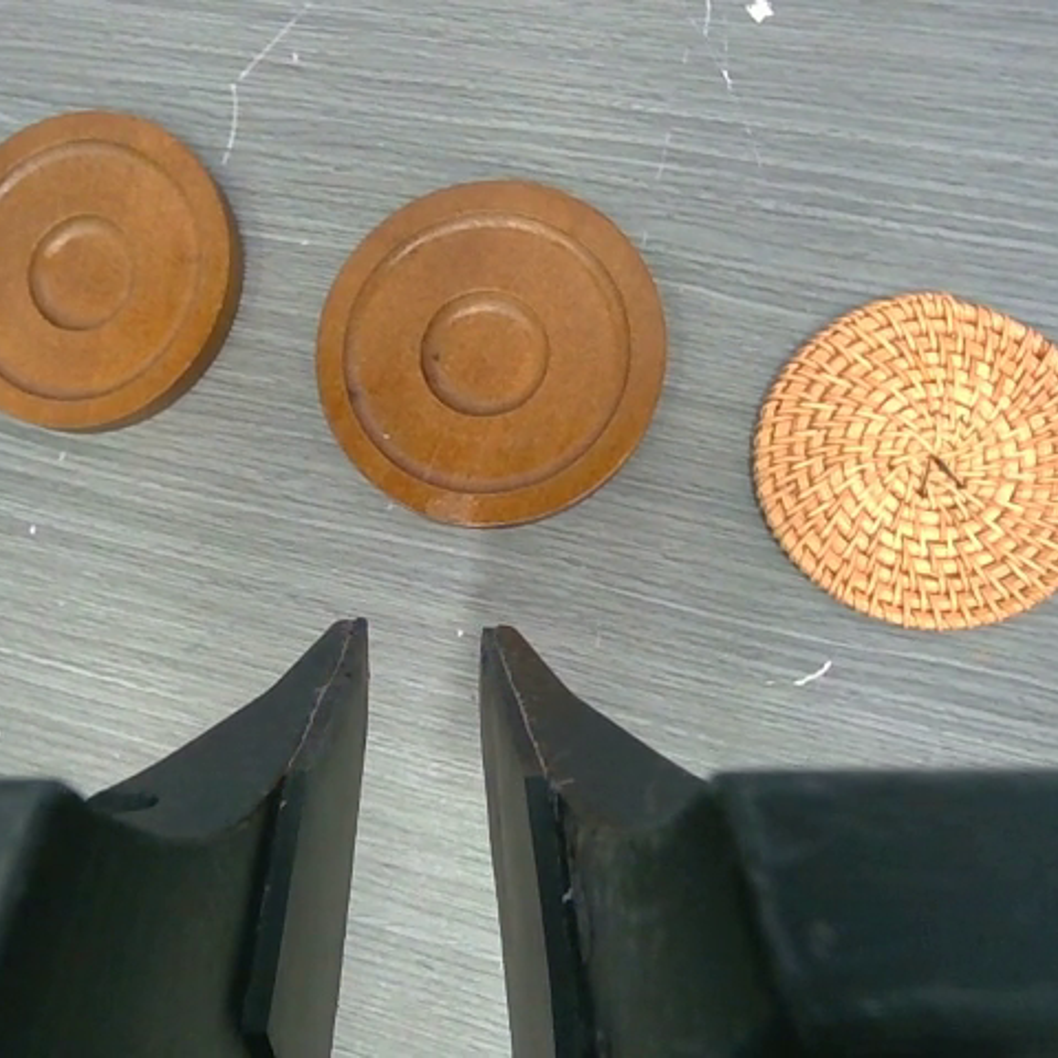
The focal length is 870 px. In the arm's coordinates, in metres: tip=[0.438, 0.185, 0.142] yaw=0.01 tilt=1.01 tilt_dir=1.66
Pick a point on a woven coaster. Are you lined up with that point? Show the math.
Woven coaster: pixel (933, 446)
Where the gripper would land if lowered straight down: (481, 648)
Error right in the picture ~ 0.134 m
Error up in the picture ~ 0.057 m
Picture right, in the arm's axes = (cos(yaw), sin(yaw)) = (cos(0.01), sin(0.01)) = (1.000, 0.010)
Picture up, in the arm's axes = (-sin(yaw), cos(yaw)) = (-0.010, 1.000)
Move = error right * picture right + error up * picture up = 0.134 * (1.000, 0.010) + 0.057 * (-0.010, 1.000) = (0.133, 0.058) m
Target = tip + move = (0.438, 0.185) + (0.133, 0.058) = (0.571, 0.243) m
Length of the move = sqrt(0.133**2 + 0.058**2) = 0.145 m
Lined up (within 0.02 m)? 0.145 >= 0.02, so no
